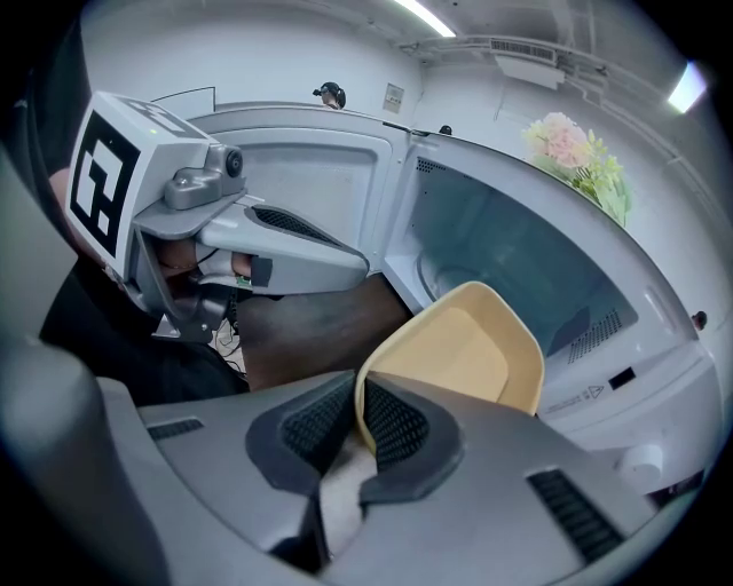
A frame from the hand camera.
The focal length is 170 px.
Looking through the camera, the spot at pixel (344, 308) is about 277 millimetres away.
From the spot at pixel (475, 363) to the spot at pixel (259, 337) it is 268 millimetres.
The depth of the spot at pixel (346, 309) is 277 millimetres.
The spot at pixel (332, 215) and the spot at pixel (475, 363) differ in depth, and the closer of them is the spot at pixel (475, 363).
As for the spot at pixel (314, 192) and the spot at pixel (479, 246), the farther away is the spot at pixel (479, 246).
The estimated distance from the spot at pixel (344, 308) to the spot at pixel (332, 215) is 145 millimetres.
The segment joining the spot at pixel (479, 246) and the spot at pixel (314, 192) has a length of 394 millimetres.
